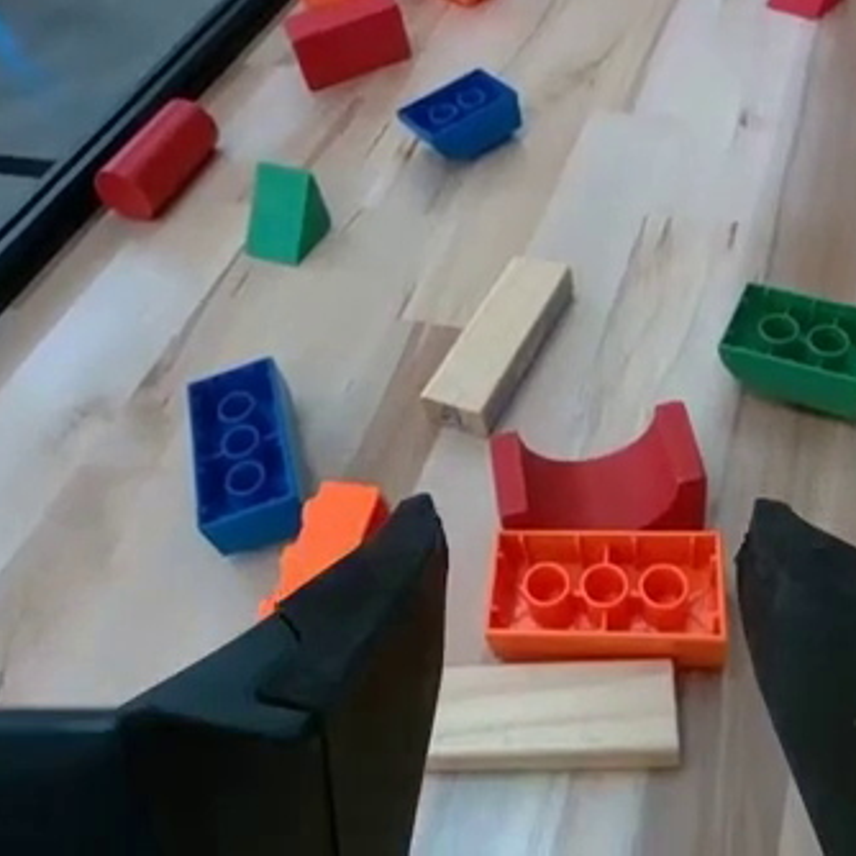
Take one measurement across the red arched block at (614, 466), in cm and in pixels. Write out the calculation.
Physical span ≈ 6.1 cm
Endpoints: (493, 466), (703, 466)
Span in the image = 703 - 493 = 210 px
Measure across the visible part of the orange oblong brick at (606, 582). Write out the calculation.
Physical span ≈ 3.4 cm
Endpoints: (606, 531), (606, 657)
Span in the image = 657 - 531 = 126 px
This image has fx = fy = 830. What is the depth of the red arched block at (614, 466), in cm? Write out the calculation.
Depth = focal length · physical span / span in the image = 830 · 6.1 / 210 = 24.1 cm
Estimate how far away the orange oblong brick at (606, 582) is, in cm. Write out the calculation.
Depth = focal length · physical span / span in the image = 830 · 3.4 / 126 = 22.4 cm
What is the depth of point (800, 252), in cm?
32.2
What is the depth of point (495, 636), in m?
0.221
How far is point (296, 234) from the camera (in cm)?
35.9
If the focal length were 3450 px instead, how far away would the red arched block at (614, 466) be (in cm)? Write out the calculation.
Depth = focal length · physical span / span in the image = 3450 · 6.1 / 210 = 100.2 cm
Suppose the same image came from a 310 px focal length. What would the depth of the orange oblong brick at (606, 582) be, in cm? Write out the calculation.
Depth = focal length · physical span / span in the image = 310 · 3.4 / 126 = 8.4 cm
